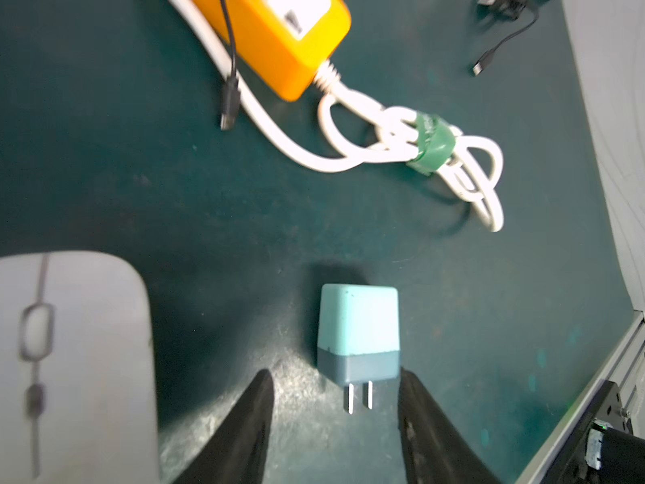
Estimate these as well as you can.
**Camera distance of pixel x=581, y=25 (meters)? No need to be exact.**
0.43

**Order pixel x=406, y=374 and pixel x=278, y=78 by distance to the camera: which is closest?**
pixel x=406, y=374

**Taking 1 metre as the threshold, is pixel x=641, y=225 beyond it from the camera?**
No

**Is pixel x=387, y=344 less than 0.077 metres out from the lens?**
No

**Let me know the depth of pixel x=41, y=57. Use meters. No need to be exact.**
0.11

**What's the distance between pixel x=281, y=356 and pixel x=581, y=25 (meters)? No need to be exact.**
0.68

**how far away is pixel x=281, y=356 from the camera in this shot
Use meters. No need to be exact.**
0.14

**How far is pixel x=278, y=78 from pixel x=41, y=57 (meters)? No need to be exact.**
0.09

